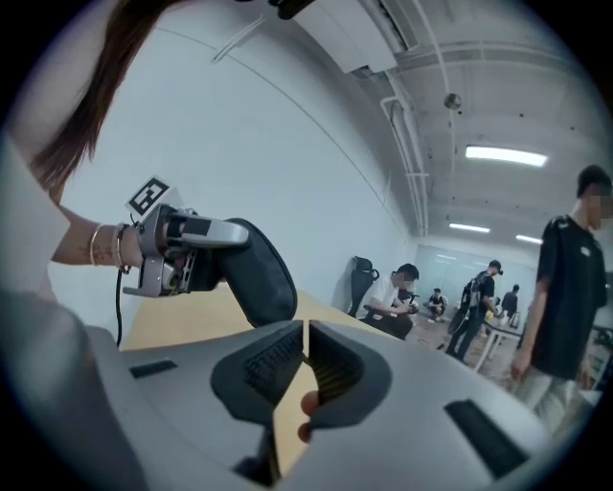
1. How big is the depth gap between the spot at (x=391, y=244) and the spot at (x=332, y=206)? In m, please. Answer in JSON.
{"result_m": 1.47}
2. How big is the depth gap between the spot at (x=376, y=148) and the spot at (x=281, y=148)? In m, please. Answer in JSON.
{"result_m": 0.92}
3. How big is the depth gap between the spot at (x=417, y=241) and the spot at (x=199, y=128)? In m, please. Answer in JSON.
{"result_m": 3.95}
4. Please tell me the depth of the spot at (x=366, y=117) as seen from the camera. In m, please. Answer in JSON.
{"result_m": 1.53}
5. From the spot at (x=281, y=148), how far is the spot at (x=366, y=117)? In m, please. Answer in JSON.
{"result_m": 1.61}
